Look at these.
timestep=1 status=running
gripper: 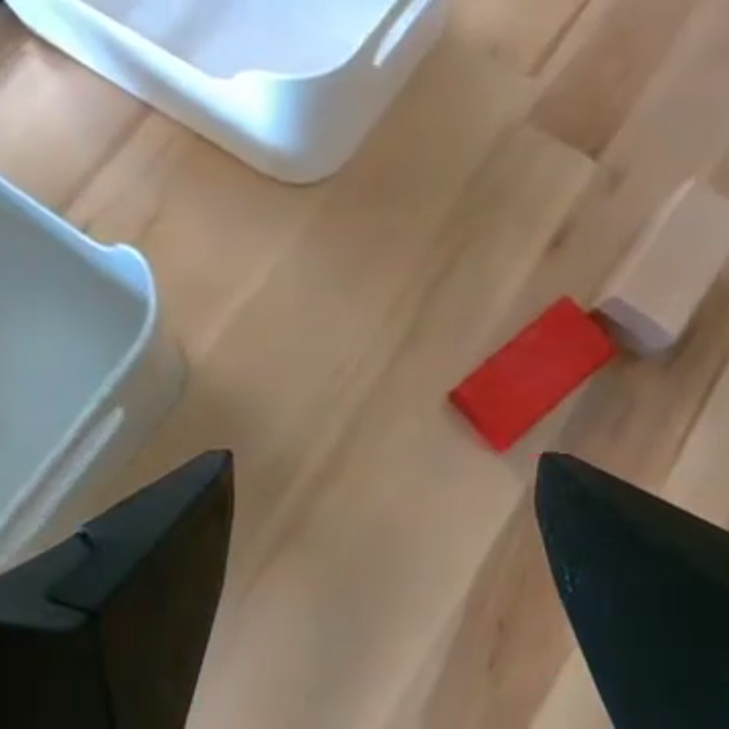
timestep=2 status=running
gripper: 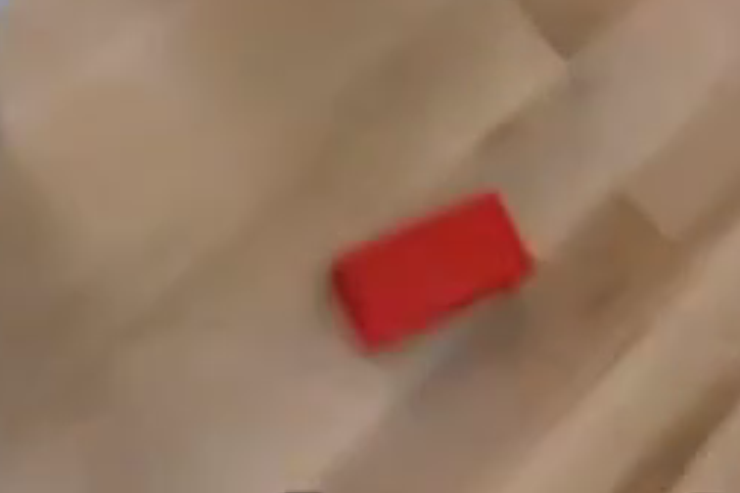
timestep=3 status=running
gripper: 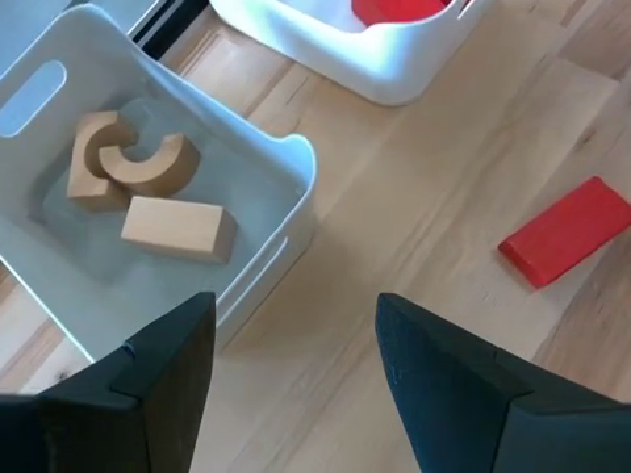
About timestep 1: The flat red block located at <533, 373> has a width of 30 mm.
